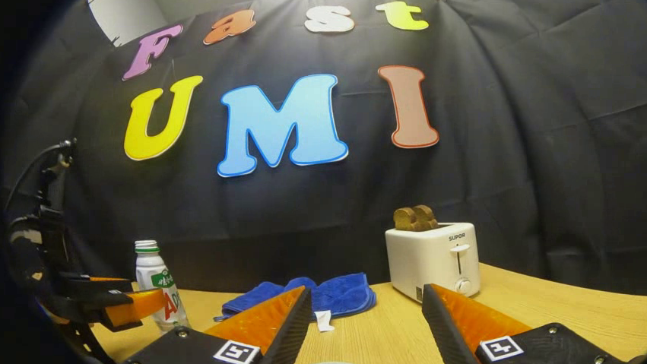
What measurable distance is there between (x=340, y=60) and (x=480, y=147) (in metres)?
0.428

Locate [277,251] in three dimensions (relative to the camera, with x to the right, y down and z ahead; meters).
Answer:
(-0.093, 0.150, 0.447)

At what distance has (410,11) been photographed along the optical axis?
65.9cm

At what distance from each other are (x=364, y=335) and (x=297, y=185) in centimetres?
31.9

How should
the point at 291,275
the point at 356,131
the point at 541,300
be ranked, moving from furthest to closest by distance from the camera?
1. the point at 356,131
2. the point at 291,275
3. the point at 541,300

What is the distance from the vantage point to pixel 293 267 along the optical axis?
44.4 cm

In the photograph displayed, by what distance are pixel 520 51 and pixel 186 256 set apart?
0.960 meters

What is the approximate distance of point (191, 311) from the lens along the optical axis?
0.334 m

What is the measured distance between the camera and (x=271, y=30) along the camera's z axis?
22.63 inches

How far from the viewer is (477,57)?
1.736 ft

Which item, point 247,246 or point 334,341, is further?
point 247,246

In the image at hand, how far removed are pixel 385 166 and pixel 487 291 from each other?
1.097 feet

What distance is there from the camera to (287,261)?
0.445 m

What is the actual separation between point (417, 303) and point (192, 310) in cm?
39.0

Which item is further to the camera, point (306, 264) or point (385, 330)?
point (306, 264)

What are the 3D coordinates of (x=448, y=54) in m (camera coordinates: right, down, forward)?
(0.370, -0.458, 0.582)

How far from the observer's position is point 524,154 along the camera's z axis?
0.396 m

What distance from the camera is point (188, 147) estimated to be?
48.0cm

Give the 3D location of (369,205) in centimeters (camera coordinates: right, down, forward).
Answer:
(9.0, 5.3, 46.6)

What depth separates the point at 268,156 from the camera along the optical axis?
470 millimetres

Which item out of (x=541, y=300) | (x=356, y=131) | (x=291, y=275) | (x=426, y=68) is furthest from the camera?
(x=426, y=68)

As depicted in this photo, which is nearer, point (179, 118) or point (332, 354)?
point (332, 354)

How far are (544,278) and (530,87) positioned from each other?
476 mm
